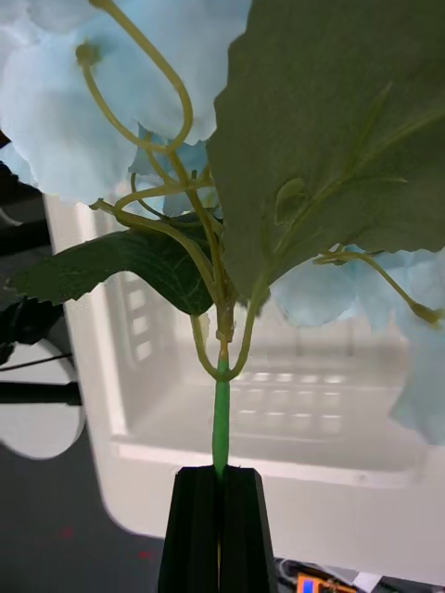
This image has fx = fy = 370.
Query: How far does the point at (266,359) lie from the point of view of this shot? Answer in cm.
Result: roughly 37.6 cm
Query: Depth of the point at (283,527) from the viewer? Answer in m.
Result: roughly 0.422 m
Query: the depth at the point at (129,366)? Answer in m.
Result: roughly 0.325 m
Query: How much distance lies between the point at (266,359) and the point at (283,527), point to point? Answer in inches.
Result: roughly 8.4 in
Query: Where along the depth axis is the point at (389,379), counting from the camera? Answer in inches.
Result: roughly 13.6 in
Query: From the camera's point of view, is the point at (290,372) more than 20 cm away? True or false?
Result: true
